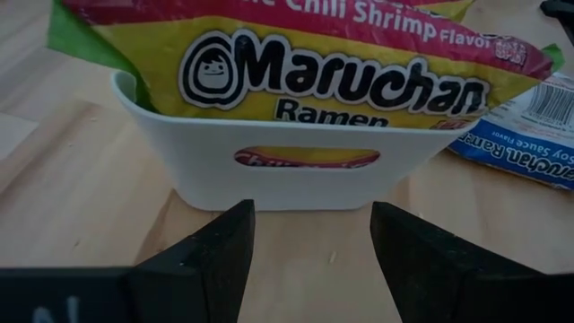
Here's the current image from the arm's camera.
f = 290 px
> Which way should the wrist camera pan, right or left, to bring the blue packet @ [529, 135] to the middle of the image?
right
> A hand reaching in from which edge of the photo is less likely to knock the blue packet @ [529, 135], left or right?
left
